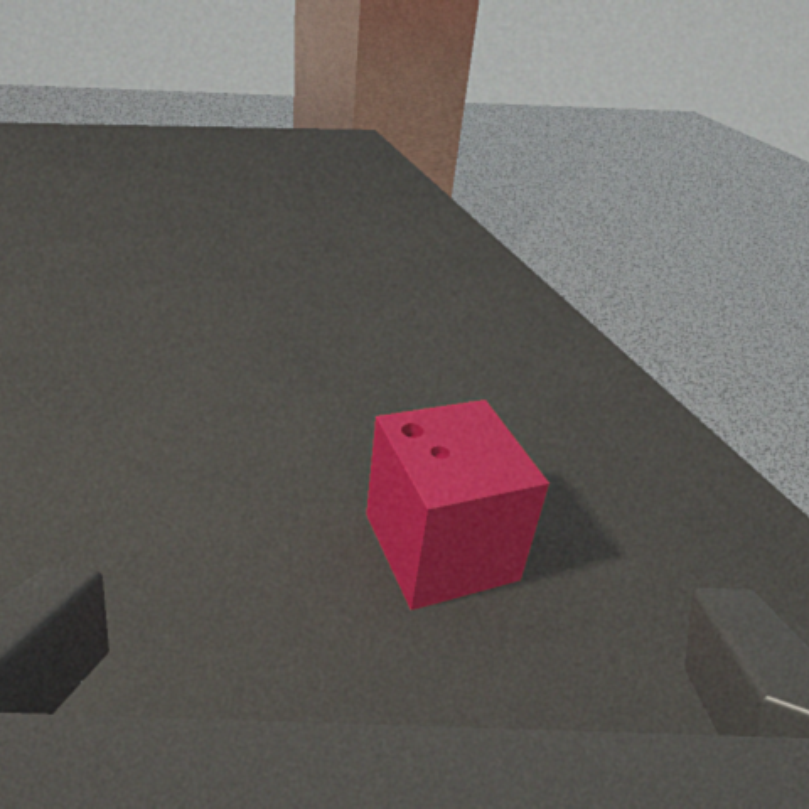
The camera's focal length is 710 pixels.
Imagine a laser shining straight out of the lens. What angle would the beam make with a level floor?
36°

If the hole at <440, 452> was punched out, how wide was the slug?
9 mm

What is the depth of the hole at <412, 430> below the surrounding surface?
7 mm

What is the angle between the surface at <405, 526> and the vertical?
0°

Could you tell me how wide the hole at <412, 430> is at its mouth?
10 mm

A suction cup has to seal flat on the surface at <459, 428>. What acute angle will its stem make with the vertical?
0°

